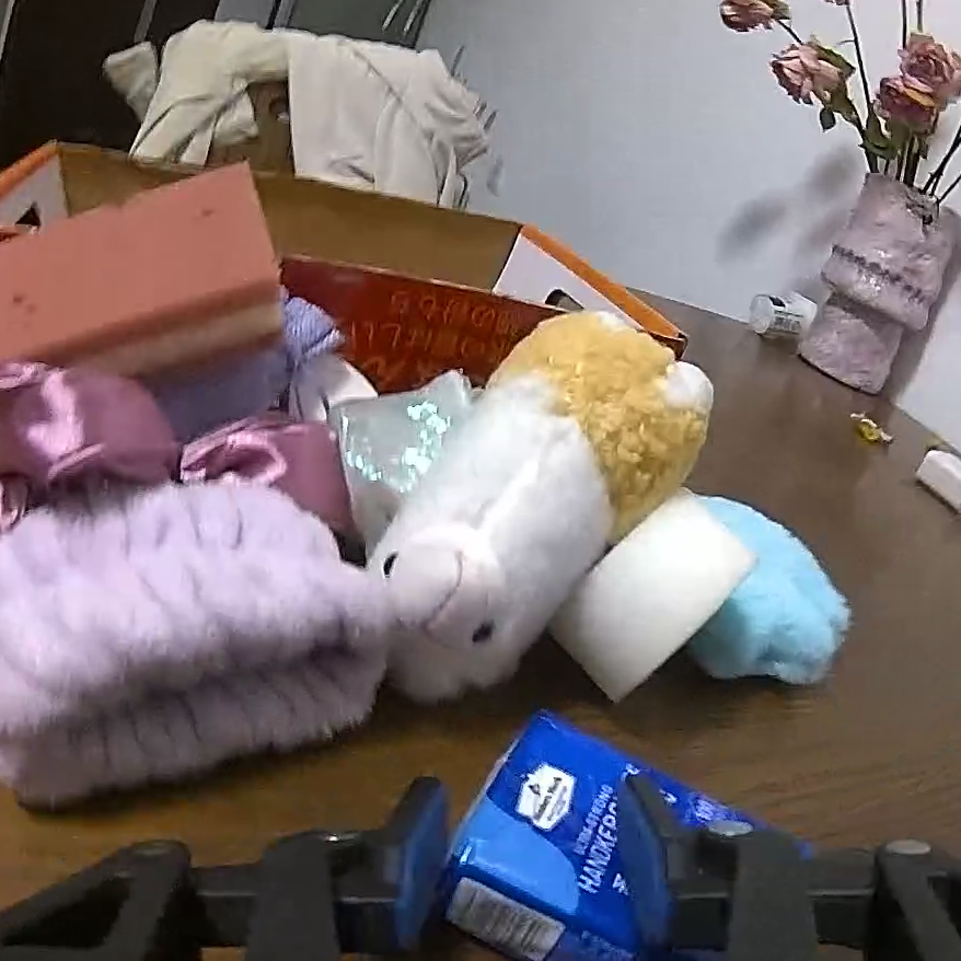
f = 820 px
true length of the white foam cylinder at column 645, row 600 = 0.055 meters
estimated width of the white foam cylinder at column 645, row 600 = 0.031 meters
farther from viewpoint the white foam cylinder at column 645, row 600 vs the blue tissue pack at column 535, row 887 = the white foam cylinder
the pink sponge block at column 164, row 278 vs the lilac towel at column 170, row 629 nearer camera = the lilac towel
